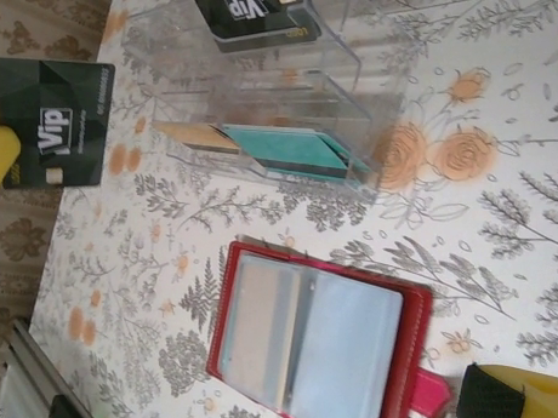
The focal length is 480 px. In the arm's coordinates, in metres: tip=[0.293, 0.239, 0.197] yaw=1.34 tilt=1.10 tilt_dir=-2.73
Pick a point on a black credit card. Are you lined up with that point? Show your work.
Black credit card: at (58, 120)
Spot straight below the gripper: (544, 381)
Offset right in the picture ≈ -0.144 m
Offset up in the picture ≈ 0.133 m
Picture right, in the arm's axes = (cos(yaw), sin(yaw)) = (cos(1.34), sin(1.34)) = (0.229, 0.973)
Picture up, in the arm's axes = (-sin(yaw), cos(yaw)) = (-0.973, 0.229)
Move = offset right × picture right + offset up × picture up = -0.144 × (0.229, 0.973) + 0.133 × (-0.973, 0.229) = (-0.162, -0.110) m
Target = tip + move = (0.293, 0.239) + (-0.162, -0.110) = (0.131, 0.129) m
Distance to move = √((-0.162)² + (-0.110)²) = 0.196 m
Lined up (within 0.02 m)? 0.196 ≥ 0.02, so no
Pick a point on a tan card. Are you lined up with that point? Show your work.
Tan card: at (197, 135)
Spot straight below the gripper: (544, 381)
Offset right in the picture ≈ -0.187 m
Offset up in the picture ≈ 0.187 m
Picture right, in the arm's axes = (cos(yaw), sin(yaw)) = (cos(1.34), sin(1.34)) = (0.229, 0.973)
Picture up, in the arm's axes = (-sin(yaw), cos(yaw)) = (-0.973, 0.229)
Move = offset right × picture right + offset up × picture up = -0.187 × (0.229, 0.973) + 0.187 × (-0.973, 0.229) = (-0.225, -0.139) m
Target = tip + move = (0.293, 0.239) + (-0.225, -0.139) = (0.068, 0.100) m
Distance to move = √((-0.225)² + (-0.139)²) = 0.264 m
Lined up (within 0.02 m)? 0.264 ≥ 0.02, so no
